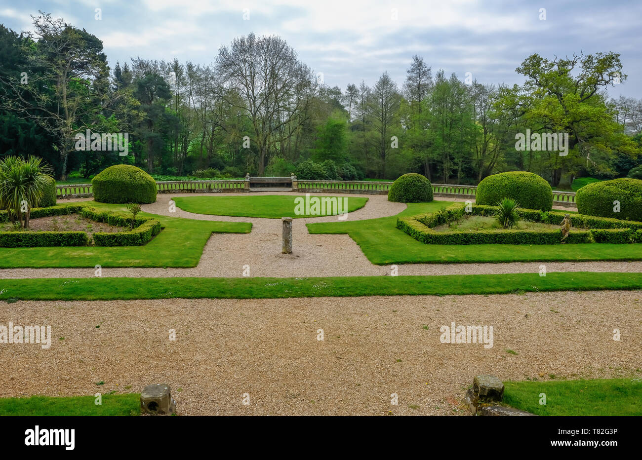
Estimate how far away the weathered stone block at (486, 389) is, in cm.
453.1
